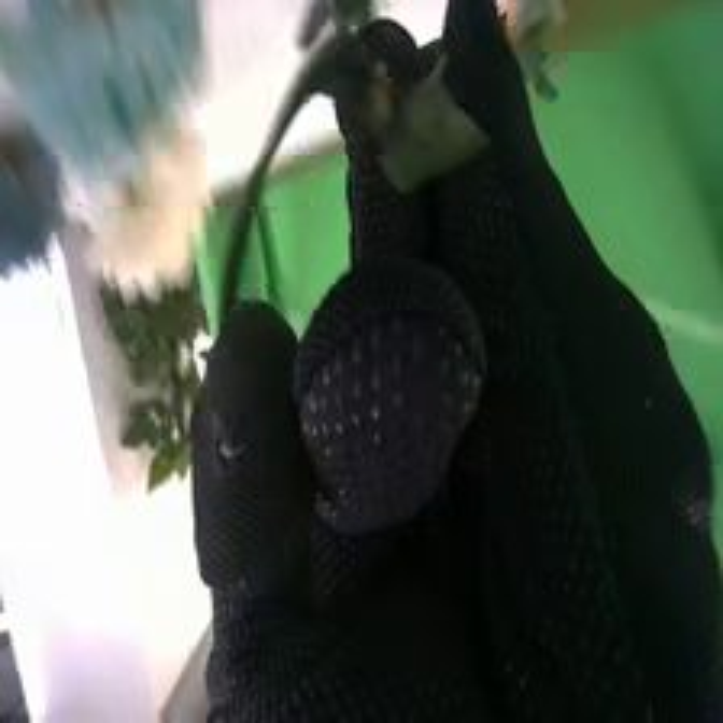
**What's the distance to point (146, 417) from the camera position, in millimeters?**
approximately 2426 mm

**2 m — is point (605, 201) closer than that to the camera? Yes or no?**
yes

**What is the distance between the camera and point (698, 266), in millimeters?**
approximately 940 mm

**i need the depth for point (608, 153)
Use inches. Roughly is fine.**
approximately 37 in

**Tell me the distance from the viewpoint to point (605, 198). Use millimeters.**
approximately 959 mm

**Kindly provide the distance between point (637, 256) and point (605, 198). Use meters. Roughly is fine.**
approximately 0.13 m

